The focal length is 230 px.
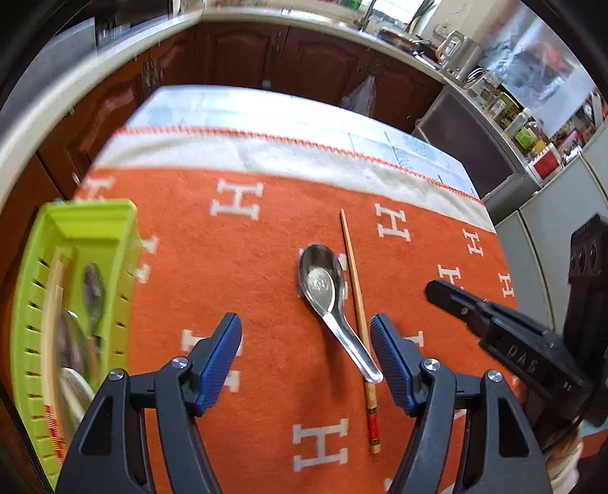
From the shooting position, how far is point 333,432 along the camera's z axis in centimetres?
14.9

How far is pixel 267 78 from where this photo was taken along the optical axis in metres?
0.762

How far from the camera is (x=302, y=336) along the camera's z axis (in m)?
0.179

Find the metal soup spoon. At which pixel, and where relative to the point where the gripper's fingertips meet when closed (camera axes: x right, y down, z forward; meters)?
[323, 288], offset (0.018, -0.008, 0.065)

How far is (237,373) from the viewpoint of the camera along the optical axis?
0.503 ft

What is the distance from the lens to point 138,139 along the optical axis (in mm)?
217

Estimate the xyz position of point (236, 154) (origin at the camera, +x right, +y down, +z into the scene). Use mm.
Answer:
(-76, -119, 242)

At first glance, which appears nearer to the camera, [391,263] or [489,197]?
[391,263]

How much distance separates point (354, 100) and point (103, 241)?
1073 millimetres

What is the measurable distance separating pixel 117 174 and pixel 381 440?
38.1 centimetres

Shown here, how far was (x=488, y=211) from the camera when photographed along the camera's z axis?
0.618 meters

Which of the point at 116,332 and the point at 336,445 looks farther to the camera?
the point at 336,445

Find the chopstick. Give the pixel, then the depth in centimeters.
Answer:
[359, 306], 19.8 centimeters

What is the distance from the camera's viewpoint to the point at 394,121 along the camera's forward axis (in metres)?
0.978

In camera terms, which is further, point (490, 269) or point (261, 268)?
point (490, 269)

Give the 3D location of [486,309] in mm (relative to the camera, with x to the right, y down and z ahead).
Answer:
(112, 32, 107)

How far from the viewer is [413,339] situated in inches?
7.95

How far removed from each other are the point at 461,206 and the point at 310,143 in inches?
10.98

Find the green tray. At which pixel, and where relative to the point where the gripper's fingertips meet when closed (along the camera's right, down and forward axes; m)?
[114,224], offset (-0.156, -0.063, 0.016)

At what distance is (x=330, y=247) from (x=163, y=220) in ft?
0.526
